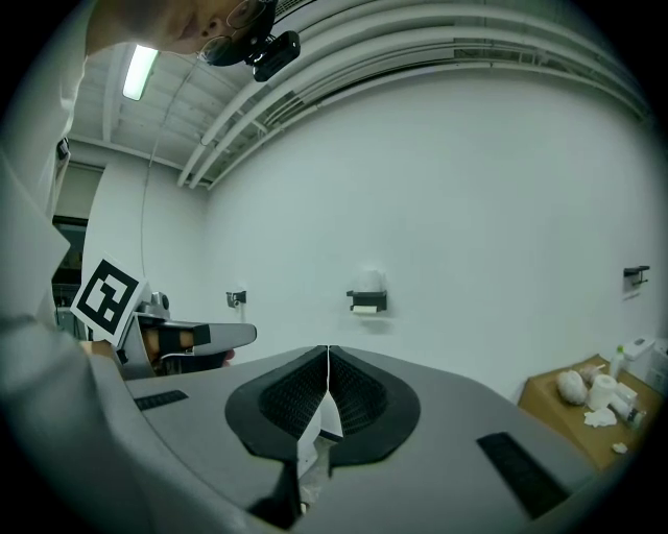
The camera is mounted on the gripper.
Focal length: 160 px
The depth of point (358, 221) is 79.4 centimetres.
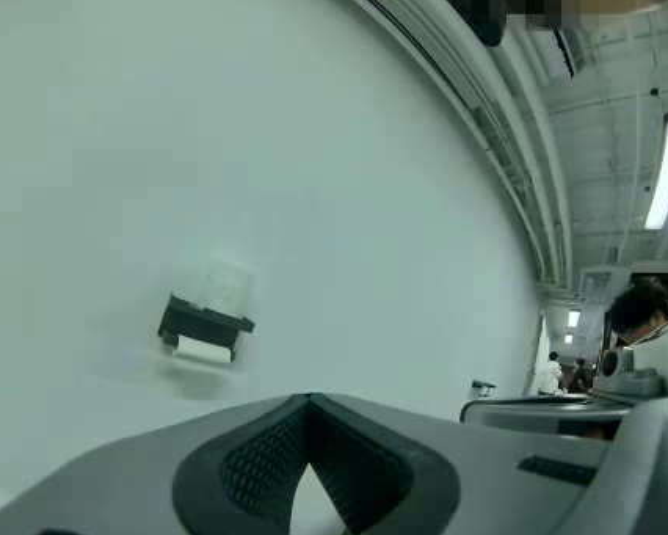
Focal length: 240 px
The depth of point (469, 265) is 128.4 centimetres.
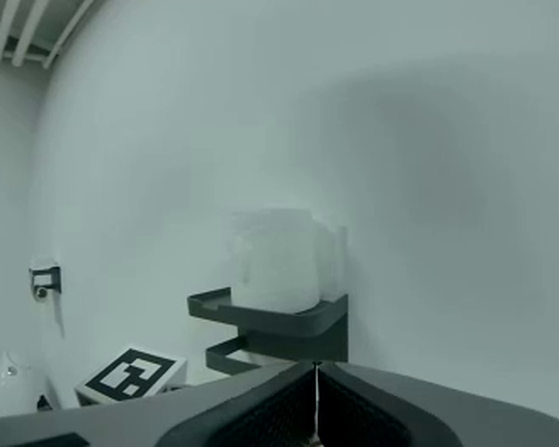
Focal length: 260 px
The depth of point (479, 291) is 19.7 centimetres.
